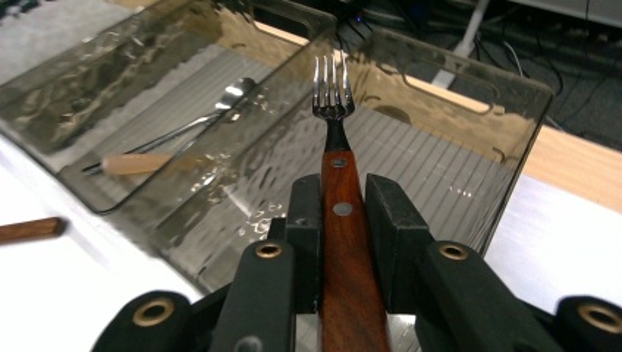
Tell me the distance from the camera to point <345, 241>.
It's about 8.5 centimeters away.
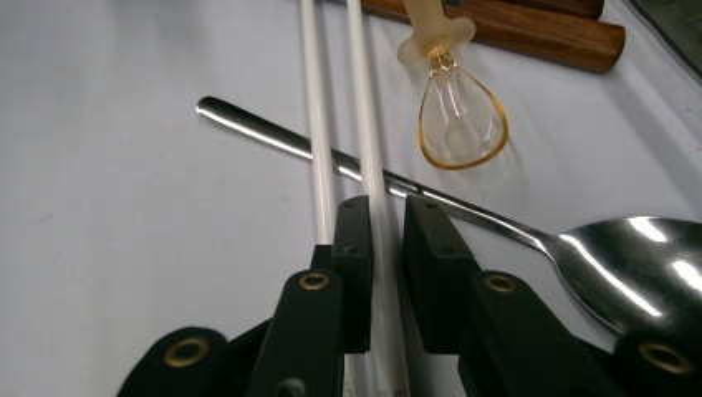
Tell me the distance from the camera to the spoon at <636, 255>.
It's about 9.3 centimeters away.
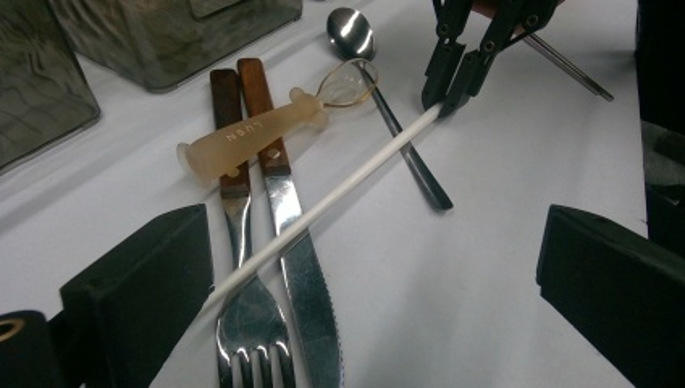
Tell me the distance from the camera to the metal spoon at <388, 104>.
It's about 22.5 centimeters away.
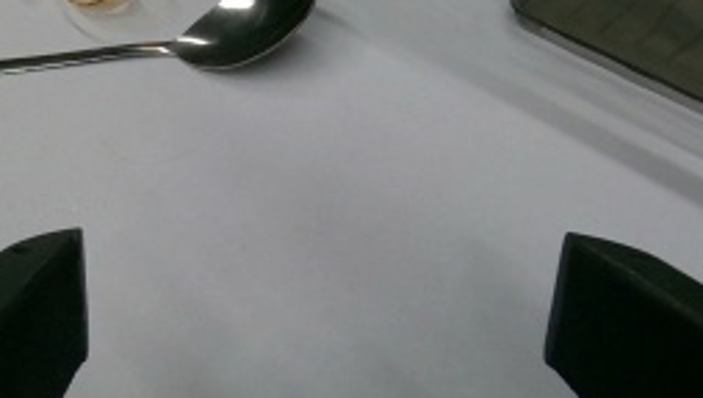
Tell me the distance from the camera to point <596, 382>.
It's about 9.0 centimeters away.
